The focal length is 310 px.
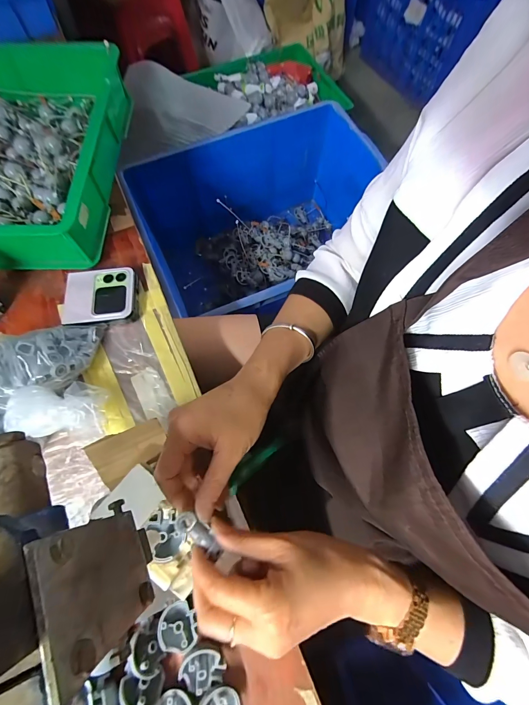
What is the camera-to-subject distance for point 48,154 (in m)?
0.499

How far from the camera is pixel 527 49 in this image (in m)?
0.159

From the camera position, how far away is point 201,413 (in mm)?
251

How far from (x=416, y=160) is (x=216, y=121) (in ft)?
3.503

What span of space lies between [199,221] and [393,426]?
2.855 feet

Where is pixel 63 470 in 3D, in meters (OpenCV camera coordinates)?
(-0.223, 0.131, 0.351)

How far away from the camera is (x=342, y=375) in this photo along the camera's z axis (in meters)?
0.275

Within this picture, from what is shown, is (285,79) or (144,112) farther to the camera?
(285,79)

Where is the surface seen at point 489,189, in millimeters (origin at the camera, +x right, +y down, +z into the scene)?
(125, -91, 174)

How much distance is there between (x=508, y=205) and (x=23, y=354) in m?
0.455

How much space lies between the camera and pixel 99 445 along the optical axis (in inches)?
12.05

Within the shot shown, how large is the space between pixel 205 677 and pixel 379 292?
0.354 m

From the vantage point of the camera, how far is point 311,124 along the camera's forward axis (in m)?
0.783

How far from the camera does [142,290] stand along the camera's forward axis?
0.436 metres

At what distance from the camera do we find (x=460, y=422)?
7.99 inches

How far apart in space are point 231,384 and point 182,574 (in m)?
0.170

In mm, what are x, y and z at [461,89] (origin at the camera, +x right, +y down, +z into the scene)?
(112, -149, 178)

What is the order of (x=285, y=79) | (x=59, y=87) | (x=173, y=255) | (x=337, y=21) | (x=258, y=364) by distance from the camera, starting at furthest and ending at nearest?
(x=337, y=21), (x=285, y=79), (x=173, y=255), (x=59, y=87), (x=258, y=364)

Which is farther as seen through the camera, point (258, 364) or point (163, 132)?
point (163, 132)

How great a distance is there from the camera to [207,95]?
3.584 feet

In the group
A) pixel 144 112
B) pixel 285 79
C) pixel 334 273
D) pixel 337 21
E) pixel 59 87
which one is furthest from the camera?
pixel 337 21

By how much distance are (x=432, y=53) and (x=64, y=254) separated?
2.373 m
